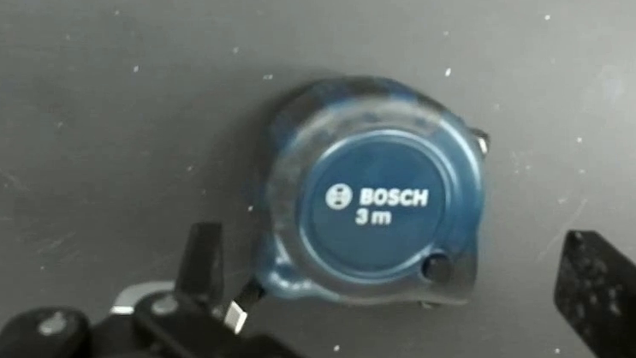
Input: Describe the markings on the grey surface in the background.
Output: The grey surface is dotted with small pale specks and has a few faint scratches.
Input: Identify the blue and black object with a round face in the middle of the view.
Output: A tape measure
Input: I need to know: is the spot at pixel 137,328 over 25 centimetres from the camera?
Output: No
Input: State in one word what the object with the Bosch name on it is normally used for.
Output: Measuring
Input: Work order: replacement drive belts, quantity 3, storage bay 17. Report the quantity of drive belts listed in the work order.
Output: The work order lists 3 drive belts.
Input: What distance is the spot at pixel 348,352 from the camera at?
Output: Around 21.0 centimetres.
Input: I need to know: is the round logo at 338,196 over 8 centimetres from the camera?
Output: Yes
